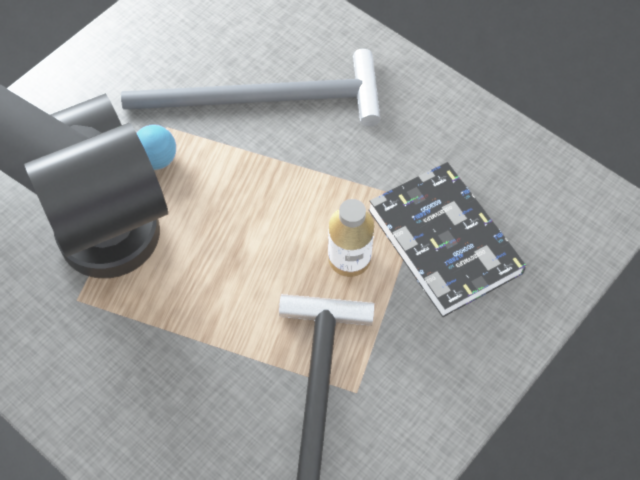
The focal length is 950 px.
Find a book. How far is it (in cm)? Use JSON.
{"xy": [446, 238], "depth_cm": 115.6}
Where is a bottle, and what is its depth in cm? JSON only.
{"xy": [350, 239], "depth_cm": 108.3}
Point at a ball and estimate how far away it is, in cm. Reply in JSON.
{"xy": [158, 145], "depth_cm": 118.7}
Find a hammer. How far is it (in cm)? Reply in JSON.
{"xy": [320, 367], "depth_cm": 107.4}
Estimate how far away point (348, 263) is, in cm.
112.6
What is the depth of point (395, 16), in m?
2.464
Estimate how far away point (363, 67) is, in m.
1.280
